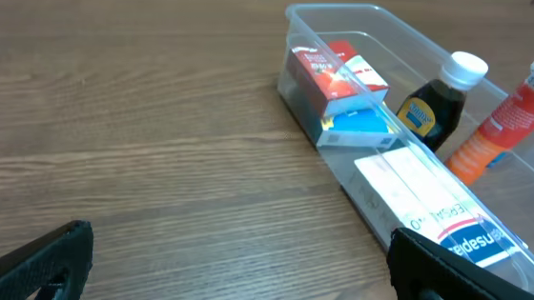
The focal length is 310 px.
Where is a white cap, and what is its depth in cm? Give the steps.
Location: (465, 68)
Edges: (453, 87), (474, 55)
Span in the image = sqrt((474 - 453)^2 + (87 - 55)^2) = 38 px
Actual span: about 3.3 cm
Distance = focal length * actual span / span in the image = 310 * 3.3 / 38 = 26.9 cm
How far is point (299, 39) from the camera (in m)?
0.33
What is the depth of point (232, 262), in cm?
22.7
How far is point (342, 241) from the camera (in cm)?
25.1
